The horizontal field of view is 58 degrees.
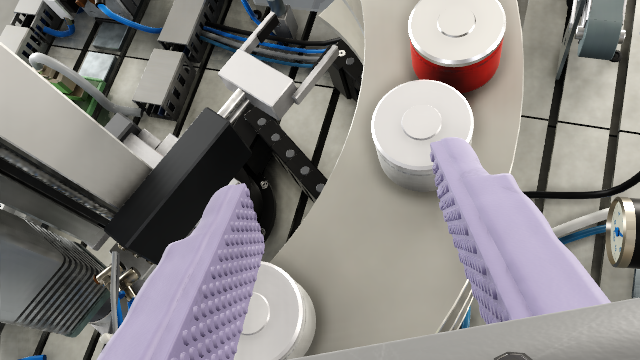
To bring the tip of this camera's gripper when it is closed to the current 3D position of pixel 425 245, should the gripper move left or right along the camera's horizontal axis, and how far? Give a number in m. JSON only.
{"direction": "right", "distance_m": 0.036}

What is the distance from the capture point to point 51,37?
2.168ft

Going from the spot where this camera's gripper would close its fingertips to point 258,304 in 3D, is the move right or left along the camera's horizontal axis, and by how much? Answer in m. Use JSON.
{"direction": "left", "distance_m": 0.031}

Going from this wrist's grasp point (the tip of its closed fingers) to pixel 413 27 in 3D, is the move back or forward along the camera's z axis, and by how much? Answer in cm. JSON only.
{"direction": "forward", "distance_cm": 6.0}

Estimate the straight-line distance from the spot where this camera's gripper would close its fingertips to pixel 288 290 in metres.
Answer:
0.050

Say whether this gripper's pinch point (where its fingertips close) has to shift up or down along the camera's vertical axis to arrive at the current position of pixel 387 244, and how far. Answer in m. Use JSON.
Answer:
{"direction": "down", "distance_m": 0.022}

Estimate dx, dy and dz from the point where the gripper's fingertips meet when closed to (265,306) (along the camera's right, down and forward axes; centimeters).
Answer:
(-2.8, 4.2, 2.7)

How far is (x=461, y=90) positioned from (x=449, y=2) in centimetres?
3.8

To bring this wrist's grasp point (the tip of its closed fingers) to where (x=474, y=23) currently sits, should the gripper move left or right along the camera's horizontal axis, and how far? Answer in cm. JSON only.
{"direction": "right", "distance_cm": 5.7}

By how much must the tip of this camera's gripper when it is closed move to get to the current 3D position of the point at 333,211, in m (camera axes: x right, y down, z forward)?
(-0.002, 0.008, 0.064)

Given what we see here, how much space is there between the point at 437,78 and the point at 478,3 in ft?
0.116

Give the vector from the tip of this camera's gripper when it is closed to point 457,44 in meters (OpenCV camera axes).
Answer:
(0.049, -0.062, 0.052)

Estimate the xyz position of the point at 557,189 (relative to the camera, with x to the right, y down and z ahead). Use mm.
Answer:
(200, 8, 481)

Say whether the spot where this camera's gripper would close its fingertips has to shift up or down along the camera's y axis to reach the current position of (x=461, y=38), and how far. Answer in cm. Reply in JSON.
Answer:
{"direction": "up", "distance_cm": 6.4}

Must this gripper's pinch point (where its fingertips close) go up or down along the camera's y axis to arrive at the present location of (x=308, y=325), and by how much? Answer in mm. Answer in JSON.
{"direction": "down", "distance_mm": 51}

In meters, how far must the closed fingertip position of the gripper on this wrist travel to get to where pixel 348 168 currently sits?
0.071

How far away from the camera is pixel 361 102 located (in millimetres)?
267

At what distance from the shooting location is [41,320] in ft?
1.197

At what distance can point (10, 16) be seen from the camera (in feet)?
5.934

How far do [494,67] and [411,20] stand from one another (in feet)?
0.139
